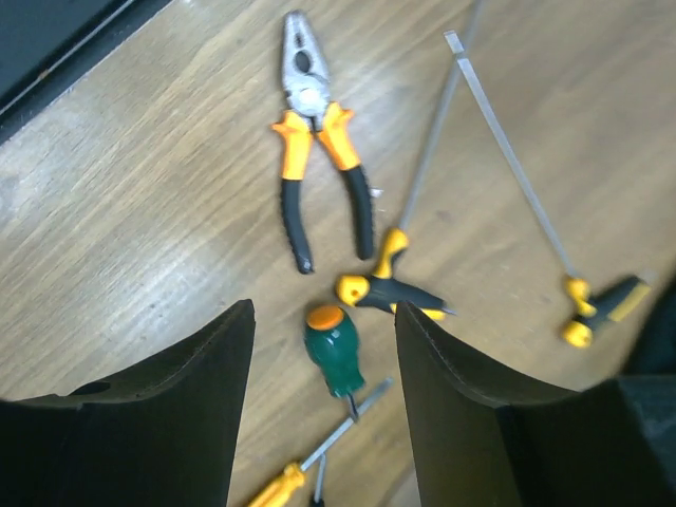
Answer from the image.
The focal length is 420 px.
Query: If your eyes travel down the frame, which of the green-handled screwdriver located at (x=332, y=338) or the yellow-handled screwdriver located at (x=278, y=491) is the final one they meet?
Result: The yellow-handled screwdriver
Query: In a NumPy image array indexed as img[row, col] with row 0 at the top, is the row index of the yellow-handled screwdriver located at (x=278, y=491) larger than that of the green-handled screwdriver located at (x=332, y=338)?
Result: Yes
